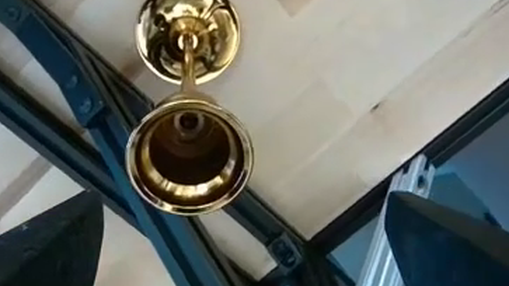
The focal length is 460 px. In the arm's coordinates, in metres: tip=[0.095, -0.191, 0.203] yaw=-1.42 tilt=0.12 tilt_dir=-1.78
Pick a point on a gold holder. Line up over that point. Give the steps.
Gold holder: at (188, 153)
Spot straight below the gripper: (234, 186)
Error right in the picture ≈ -0.012 m
Error up in the picture ≈ 0.008 m
Picture right, in the arm's axes = (cos(yaw), sin(yaw)) = (cos(-1.42), sin(-1.42)) = (0.150, -0.989)
Picture up, in the arm's axes = (-sin(yaw), cos(yaw)) = (0.989, 0.150)
Move = error right · picture right + error up · picture up = -0.012 · (0.150, -0.989) + 0.008 · (0.989, 0.150) = (0.006, 0.013) m
New position = tip + move = (0.095, -0.191) + (0.006, 0.013) = (0.101, -0.178) m
Distance to move = √(0.006² + 0.013²) = 0.014 m
Lined up already (within 0.02 m)? 0.014 < 0.02, so yes
